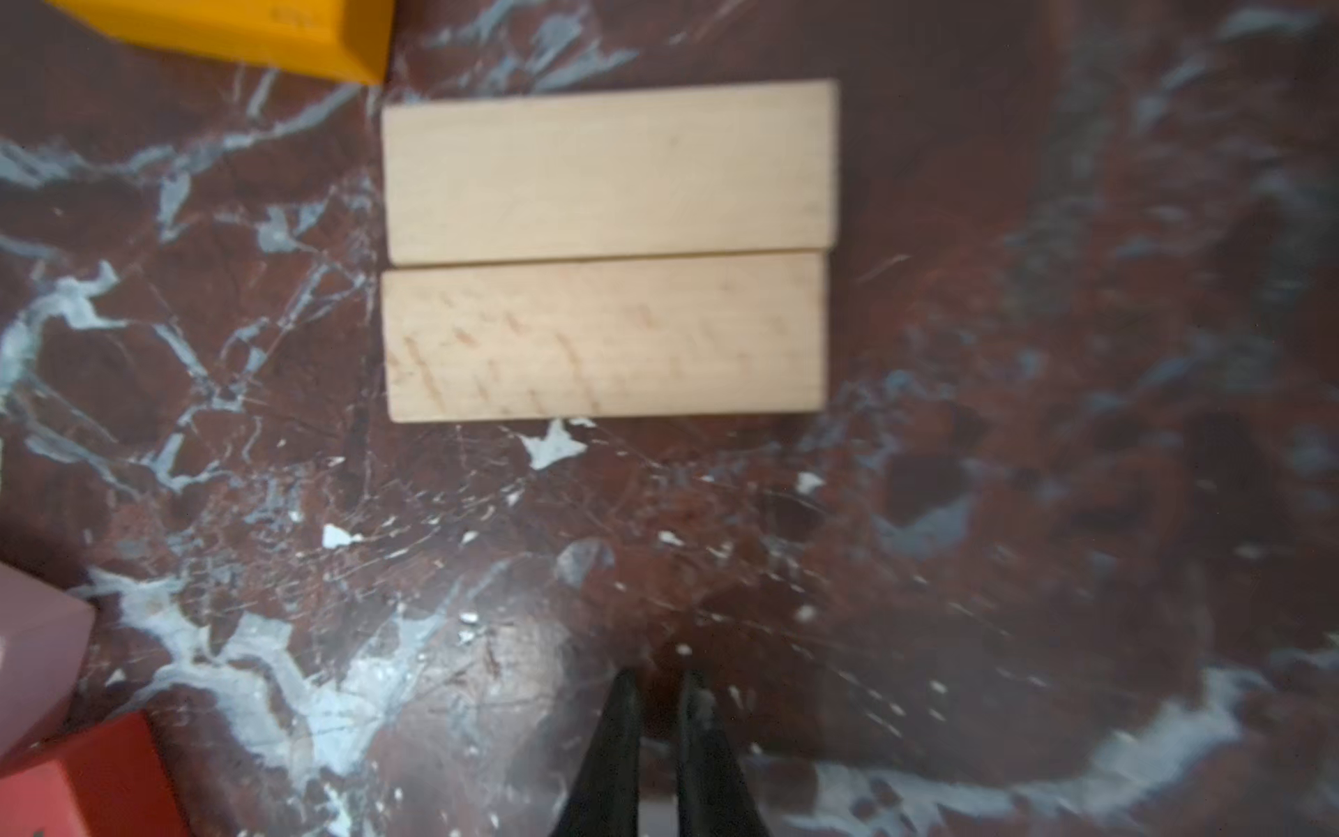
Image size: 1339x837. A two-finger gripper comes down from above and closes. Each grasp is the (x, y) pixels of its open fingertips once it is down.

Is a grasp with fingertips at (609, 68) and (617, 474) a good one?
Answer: Yes

